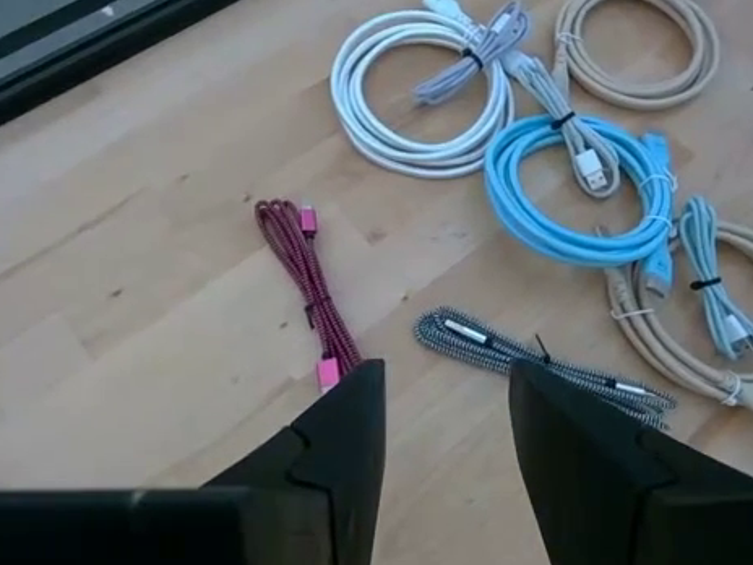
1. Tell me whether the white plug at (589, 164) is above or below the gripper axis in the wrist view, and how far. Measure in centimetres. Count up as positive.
+0.7
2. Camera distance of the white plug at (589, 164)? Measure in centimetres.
38.5
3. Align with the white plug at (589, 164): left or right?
right
